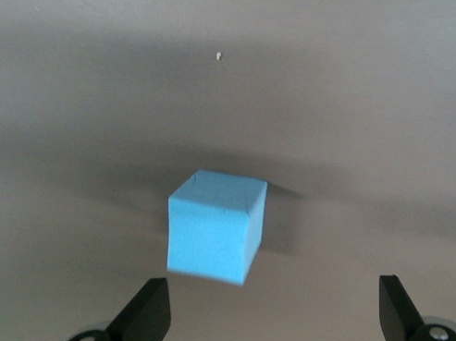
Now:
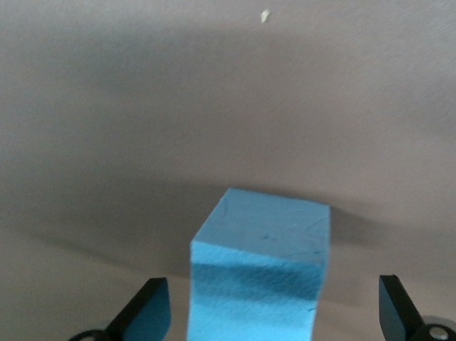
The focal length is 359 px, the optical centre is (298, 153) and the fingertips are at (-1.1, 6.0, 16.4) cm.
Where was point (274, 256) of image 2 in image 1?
[218, 207]
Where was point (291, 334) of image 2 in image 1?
[230, 257]
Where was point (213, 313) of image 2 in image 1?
[182, 243]
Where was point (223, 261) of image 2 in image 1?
[188, 210]
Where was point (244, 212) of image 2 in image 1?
[206, 183]
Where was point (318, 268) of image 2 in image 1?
[245, 214]
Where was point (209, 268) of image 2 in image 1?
[179, 213]
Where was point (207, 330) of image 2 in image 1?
[179, 254]
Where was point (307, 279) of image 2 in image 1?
[238, 221]
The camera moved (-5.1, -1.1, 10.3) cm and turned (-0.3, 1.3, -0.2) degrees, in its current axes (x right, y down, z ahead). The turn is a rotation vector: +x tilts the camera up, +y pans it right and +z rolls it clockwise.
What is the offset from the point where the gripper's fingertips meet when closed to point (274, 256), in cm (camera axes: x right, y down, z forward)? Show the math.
Match in image 1: (218, 207)
Lens distortion: small
With the camera's turn undone = (218, 207) rotated by (0.3, -1.3, 0.2) degrees = (209, 205)
Shift in x = 209 - 274 = -65 px
Pixels from centre = 209 - 298 = -89 px
Depth = (focal length · move right - pixels from centre · move ahead) / shift = (359 · (-5.1) - (-89) · 10.3) / (-65) = (-1830.9 - (-916.7)) / (-65) = -914.2 / (-65) = 14.1 cm
Right of the camera = (x - centre x) · depth / focal length = (274 - 298) · 14.1 / 359 = -0.9 cm
Down from the camera = (y - centre y) · depth / focal length = (256 - 153) · 14.1 / 359 = 4.0 cm
Offset = (right, down, depth) - fingertips = (-0.9, 4.0, 14.1) - (-1.1, 6.0, 16.4) = (0.2, -2.0, -2.3) cm
Would closing now pinch that exact spot? no
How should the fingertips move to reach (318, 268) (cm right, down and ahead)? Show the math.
Match in image 1: (245, 214)
Lens distortion: small
With the camera's turn undone = (245, 214) rotated by (0.3, -1.3, 0.2) degrees = (236, 212)
Shift in x = 236 - 318 = -82 px
Pixels from centre = 236 - 298 = -62 px
Depth = (focal length · move right - pixels from centre · move ahead) / shift = (359 · (-5.1) - (-62) · 10.3) / (-82) = (-1830.9 - (-638.6)) / (-82) = -1192.3 / (-82) = 14.5 cm
Right of the camera = (x - centre x) · depth / focal length = (318 - 298) · 14.5 / 359 = 0.8 cm
Down from the camera = (y - centre y) · depth / focal length = (268 - 153) · 14.5 / 359 = 4.6 cm
Offset = (right, down, depth) - fingertips = (0.8, 4.6, 14.5) - (-1.1, 6.0, 16.4) = (1.9, -1.4, -1.9) cm
Would closing now pinch that exact spot? maybe
